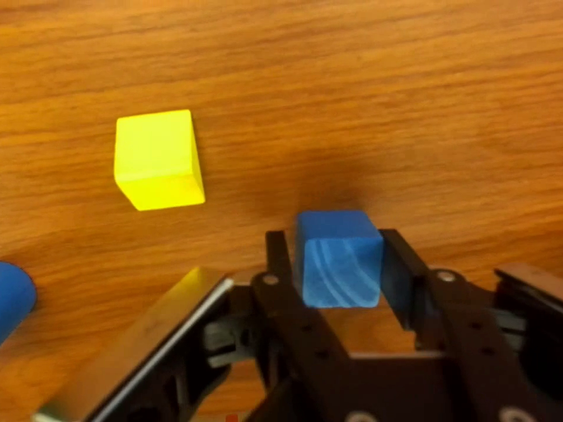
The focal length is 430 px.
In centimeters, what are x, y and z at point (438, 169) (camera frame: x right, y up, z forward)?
(6.6, 1.8, 18.3)

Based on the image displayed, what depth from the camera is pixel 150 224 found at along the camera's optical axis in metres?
0.185

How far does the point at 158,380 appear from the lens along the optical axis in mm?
93

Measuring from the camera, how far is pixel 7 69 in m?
0.160

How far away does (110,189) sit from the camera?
0.178 meters

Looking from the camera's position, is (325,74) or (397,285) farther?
(325,74)

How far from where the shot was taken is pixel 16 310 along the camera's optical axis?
17.4 cm

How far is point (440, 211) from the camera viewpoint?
0.190 metres

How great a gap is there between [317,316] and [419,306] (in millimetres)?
40

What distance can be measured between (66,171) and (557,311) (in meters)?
0.176

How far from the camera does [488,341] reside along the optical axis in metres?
0.093

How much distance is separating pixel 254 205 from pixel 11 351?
140 millimetres

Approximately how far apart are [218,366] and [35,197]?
11.5cm

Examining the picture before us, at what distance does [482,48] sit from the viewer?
0.548 feet

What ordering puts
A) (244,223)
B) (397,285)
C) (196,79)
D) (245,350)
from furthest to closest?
(244,223) → (196,79) → (397,285) → (245,350)

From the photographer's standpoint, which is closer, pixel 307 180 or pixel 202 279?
pixel 202 279

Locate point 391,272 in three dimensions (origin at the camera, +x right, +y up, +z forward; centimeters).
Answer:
(3.8, -2.1, 15.0)

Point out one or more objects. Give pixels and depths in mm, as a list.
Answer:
- small blue block (338, 264): 160 mm
